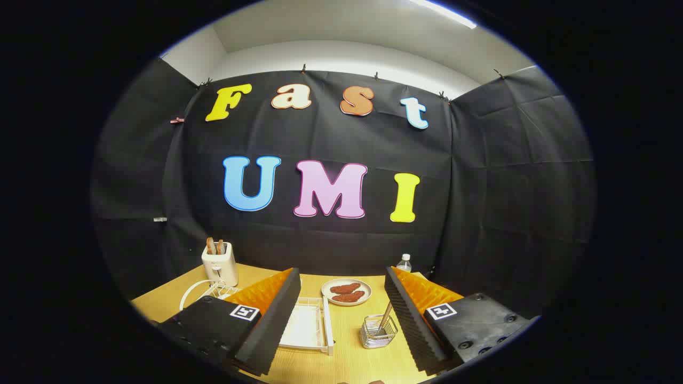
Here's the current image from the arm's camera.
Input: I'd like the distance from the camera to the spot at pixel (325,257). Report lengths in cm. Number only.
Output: 83.1
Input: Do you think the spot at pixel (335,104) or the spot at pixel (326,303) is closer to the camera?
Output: spot at pixel (326,303)
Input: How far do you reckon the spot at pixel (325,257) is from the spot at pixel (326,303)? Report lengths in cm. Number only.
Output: 40.4
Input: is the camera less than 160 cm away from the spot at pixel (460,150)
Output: yes
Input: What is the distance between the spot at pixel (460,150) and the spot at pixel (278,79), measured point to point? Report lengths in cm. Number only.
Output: 124.8
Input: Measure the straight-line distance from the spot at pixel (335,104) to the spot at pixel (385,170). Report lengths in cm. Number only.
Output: 51.2
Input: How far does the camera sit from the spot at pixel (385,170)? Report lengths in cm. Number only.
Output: 89.4
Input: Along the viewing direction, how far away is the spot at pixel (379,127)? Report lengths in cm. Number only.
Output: 88.7
